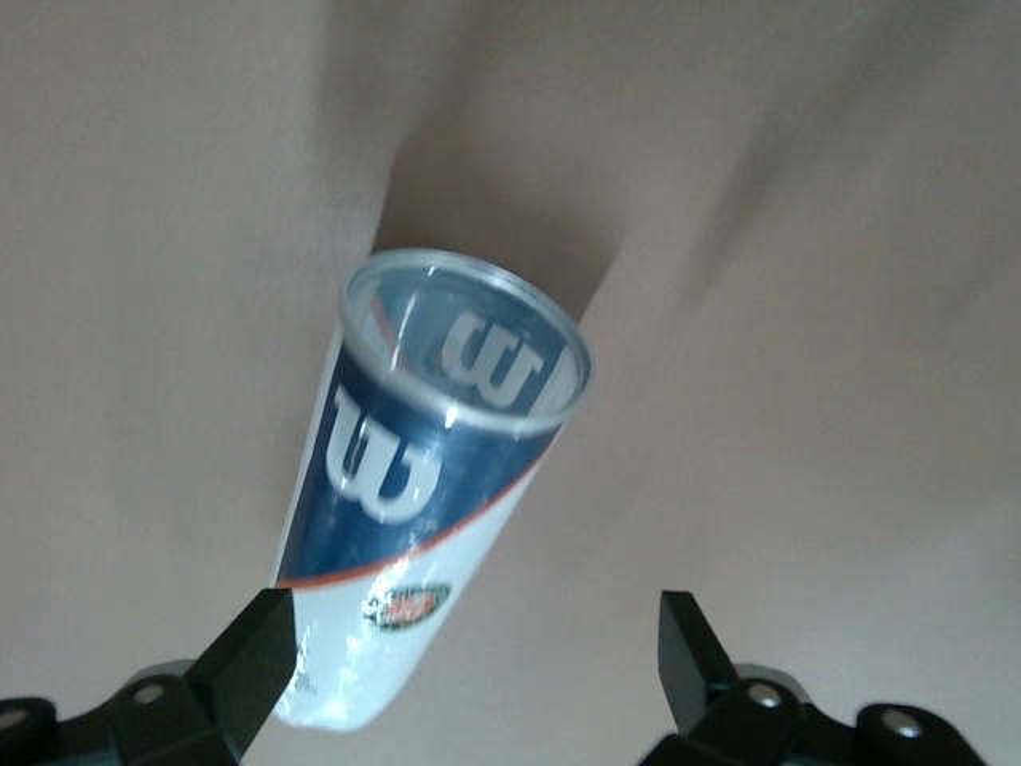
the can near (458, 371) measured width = 6.4cm
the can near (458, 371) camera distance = 22.7cm
